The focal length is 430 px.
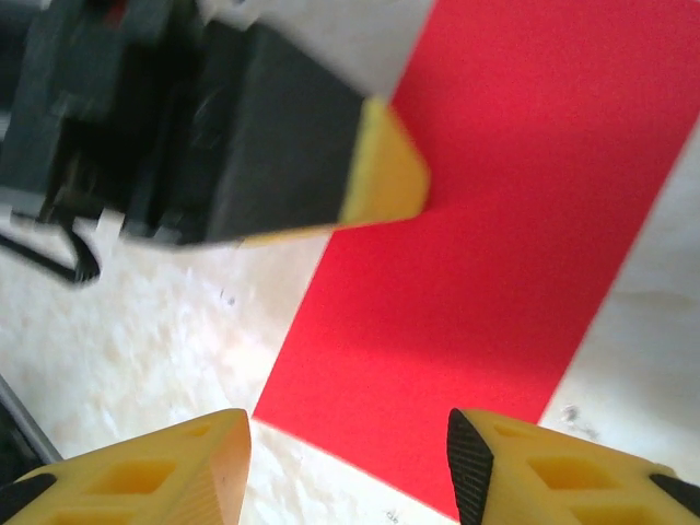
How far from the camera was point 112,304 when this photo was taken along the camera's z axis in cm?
31.7

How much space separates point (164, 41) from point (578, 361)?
155 millimetres

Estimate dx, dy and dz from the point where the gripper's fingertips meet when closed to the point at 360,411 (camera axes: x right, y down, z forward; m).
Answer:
(0.004, 0.029, 0.098)

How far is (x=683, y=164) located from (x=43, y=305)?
1.504 feet

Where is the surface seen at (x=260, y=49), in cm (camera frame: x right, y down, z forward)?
(-2.3, -5.5, 10.8)

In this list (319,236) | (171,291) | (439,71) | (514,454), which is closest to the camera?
(514,454)

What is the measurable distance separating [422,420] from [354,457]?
3.8 centimetres

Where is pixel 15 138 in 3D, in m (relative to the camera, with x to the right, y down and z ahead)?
(-0.066, -0.026, 0.084)

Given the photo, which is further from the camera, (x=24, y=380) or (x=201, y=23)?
(x=24, y=380)

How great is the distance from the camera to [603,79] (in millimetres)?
152

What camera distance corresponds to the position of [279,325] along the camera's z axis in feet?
0.73

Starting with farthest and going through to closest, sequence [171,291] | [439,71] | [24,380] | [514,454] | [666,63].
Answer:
[24,380], [171,291], [439,71], [666,63], [514,454]

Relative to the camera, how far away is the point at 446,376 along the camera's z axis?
0.17 metres

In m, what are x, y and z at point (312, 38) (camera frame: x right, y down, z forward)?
(-0.021, -0.126, 0.235)

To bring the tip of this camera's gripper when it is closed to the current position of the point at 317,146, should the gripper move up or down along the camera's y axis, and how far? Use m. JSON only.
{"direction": "up", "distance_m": 0.067}

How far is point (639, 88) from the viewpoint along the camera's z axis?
14.6 centimetres

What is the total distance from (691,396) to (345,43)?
21.0cm

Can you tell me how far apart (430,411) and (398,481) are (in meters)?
0.03

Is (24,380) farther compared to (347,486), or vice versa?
(24,380)

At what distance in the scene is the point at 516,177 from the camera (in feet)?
0.54

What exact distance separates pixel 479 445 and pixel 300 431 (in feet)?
0.49

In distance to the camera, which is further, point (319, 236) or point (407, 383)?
point (319, 236)

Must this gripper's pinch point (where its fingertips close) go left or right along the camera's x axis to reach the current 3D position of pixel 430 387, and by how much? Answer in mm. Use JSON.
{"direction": "right", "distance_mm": 32}

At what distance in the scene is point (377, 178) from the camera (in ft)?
0.39

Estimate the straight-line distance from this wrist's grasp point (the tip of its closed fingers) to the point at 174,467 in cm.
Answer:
3.9

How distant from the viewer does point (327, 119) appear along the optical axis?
113 mm

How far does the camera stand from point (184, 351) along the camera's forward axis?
0.26m
